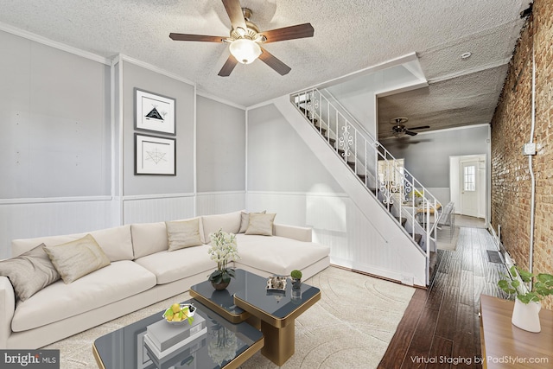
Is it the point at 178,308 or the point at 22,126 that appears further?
the point at 22,126

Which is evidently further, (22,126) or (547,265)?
(22,126)

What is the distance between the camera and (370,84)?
4398 millimetres

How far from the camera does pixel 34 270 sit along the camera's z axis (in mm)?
2035

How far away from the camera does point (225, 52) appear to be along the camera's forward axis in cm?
326

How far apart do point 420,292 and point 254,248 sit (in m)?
2.21

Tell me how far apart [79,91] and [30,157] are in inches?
42.2

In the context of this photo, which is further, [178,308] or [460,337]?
[460,337]

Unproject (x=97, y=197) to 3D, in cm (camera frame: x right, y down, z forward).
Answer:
(-259, 19, 338)

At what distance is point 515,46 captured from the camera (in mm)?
2977

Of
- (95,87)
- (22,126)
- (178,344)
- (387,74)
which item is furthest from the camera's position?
(387,74)

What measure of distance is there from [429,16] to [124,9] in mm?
3235

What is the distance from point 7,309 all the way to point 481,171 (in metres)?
10.7

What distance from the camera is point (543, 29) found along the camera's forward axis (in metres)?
2.05

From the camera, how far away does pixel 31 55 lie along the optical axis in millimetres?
2898

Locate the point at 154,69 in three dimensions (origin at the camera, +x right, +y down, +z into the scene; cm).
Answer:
(-195, -183, 373)

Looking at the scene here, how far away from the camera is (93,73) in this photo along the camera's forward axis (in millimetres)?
3377

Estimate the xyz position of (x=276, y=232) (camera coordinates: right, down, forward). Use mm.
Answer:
(7, 839, 4051)

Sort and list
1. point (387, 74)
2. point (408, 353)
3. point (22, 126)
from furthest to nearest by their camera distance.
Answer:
point (387, 74), point (22, 126), point (408, 353)

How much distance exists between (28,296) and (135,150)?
2.18 m

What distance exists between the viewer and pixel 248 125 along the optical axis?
564 cm

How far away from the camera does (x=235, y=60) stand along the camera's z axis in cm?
271

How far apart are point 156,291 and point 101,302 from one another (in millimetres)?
510
